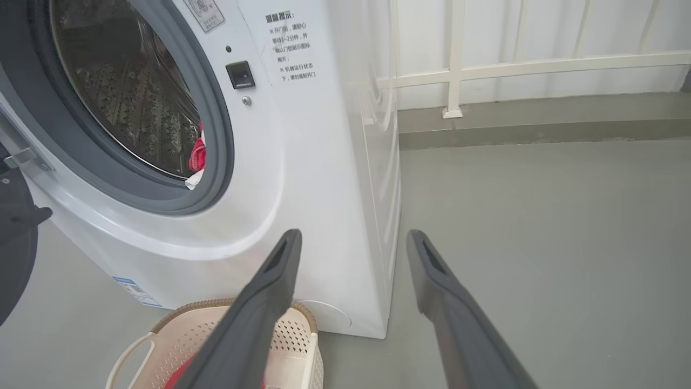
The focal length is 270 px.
**ok so the surface at (286,19) and the surface at (454,133), which one is further away from the camera in this shot**
surface at (454,133)

**Between the surface at (170,230) and the surface at (607,33), how much farther out is the latter in metres?**
0.338

**How far apart, point to point, are the surface at (454,133) and the surface at (78,69) in metres?**
0.930

**Range to the surface at (78,69) in metres?**
0.371

**What distance is the surface at (414,40) from the camera at in metres?**
0.849

**What distance is the surface at (320,298) from the camera at in metres?**
0.388

**How much distance lies between the surface at (414,40) and the surface at (286,19), point to point in metres?**
0.820

**Measure how far the surface at (607,33) and the surface at (170,230) are from each other. Give it in metres.**
1.223

